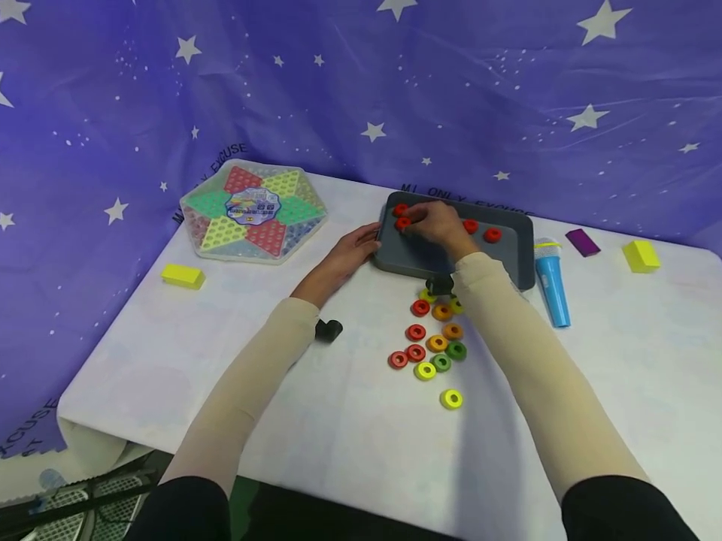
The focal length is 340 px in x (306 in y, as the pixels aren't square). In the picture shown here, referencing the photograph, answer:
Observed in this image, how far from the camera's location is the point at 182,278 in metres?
0.541

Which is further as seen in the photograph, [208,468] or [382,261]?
[382,261]

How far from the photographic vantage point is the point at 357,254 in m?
0.546

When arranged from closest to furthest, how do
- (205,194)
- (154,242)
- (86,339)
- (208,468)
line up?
(208,468) → (86,339) → (154,242) → (205,194)

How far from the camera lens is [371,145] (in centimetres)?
66.1

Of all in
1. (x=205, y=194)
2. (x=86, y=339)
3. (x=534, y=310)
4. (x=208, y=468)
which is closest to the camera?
(x=208, y=468)

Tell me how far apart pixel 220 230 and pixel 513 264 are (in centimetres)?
53.7

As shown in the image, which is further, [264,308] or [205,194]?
[205,194]

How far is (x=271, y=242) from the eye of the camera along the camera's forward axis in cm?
61.2

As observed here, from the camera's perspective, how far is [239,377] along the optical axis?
1.278ft

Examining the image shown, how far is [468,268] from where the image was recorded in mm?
481

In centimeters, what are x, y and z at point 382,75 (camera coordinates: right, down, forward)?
(3.2, -33.2, 53.2)

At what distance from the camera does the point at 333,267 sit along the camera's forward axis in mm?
515

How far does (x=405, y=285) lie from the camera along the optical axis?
60.3cm

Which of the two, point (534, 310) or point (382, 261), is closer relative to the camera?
point (534, 310)

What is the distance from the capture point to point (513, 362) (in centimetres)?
38.4

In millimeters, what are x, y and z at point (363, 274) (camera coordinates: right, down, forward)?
(2, 7, 606)

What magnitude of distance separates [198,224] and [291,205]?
178 millimetres

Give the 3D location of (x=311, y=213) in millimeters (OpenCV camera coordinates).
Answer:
(-97, -123, 658)

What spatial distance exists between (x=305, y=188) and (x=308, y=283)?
0.921 ft

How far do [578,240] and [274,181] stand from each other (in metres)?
0.600

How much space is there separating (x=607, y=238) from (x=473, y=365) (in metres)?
0.401

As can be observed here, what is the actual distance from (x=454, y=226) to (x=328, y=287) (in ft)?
0.706
